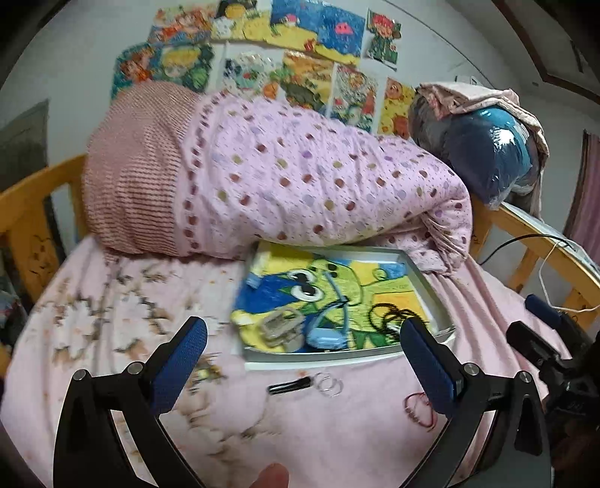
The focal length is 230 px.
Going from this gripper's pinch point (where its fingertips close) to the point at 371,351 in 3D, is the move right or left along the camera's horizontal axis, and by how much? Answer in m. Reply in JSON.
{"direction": "right", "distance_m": 0.098}

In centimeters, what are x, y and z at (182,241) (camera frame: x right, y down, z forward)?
(-21.0, -2.1, 36.8)

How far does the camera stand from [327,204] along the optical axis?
401 mm

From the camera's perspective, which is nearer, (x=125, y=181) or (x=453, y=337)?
(x=125, y=181)

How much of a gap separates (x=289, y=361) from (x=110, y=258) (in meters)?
0.40

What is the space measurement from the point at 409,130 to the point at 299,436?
1045 mm

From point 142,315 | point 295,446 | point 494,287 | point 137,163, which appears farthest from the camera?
point 494,287

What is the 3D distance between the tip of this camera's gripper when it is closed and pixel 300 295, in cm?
26.9

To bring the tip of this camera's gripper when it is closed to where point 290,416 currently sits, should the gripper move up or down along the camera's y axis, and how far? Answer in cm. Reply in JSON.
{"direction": "down", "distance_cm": 15.3}

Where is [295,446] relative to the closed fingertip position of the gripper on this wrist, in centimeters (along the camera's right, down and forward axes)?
(-0.6, 17.3, 5.2)

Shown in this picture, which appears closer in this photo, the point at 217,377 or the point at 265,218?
the point at 217,377

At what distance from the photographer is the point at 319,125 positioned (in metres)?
0.46

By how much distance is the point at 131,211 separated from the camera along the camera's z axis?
323mm

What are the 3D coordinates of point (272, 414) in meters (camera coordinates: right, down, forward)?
(-0.033, 0.184, 0.215)

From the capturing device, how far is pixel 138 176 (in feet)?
1.02

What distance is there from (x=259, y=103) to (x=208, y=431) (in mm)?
613

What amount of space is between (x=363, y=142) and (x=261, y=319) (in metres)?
0.43

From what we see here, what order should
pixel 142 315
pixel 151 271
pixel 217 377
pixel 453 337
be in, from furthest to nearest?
pixel 151 271 → pixel 453 337 → pixel 142 315 → pixel 217 377

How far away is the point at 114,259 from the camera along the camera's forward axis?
35.4cm

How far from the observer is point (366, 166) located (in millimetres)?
427

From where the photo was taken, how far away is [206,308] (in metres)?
0.34

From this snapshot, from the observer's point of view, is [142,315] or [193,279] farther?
[193,279]

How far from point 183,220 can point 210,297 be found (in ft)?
0.45

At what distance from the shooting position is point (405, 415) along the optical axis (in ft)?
0.72

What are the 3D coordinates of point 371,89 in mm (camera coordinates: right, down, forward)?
(375, -879, 968)

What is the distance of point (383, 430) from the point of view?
20.3 centimetres

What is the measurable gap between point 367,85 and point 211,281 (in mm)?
1211
